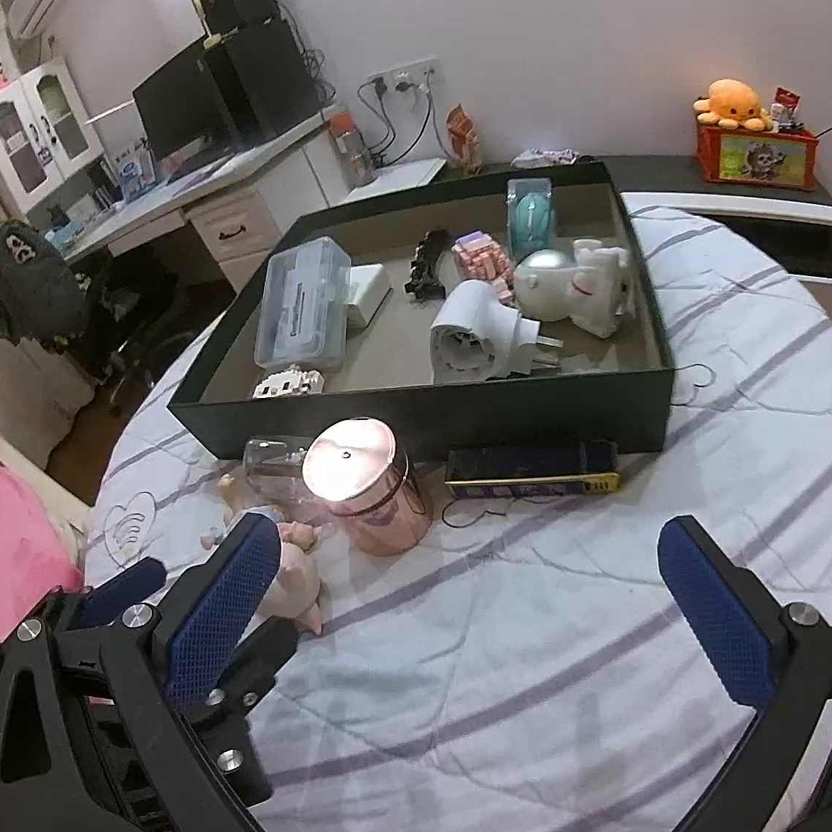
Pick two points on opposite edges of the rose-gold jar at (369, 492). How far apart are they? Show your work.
Physical size ≈ 6.5 cm
Edge pixels: (330, 427), (404, 550)
Apparent size = √((404 - 330)² + (550 - 427)²) = 144 px
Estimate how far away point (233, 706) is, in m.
0.101
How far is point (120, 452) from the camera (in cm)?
30.3
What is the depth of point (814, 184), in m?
0.874
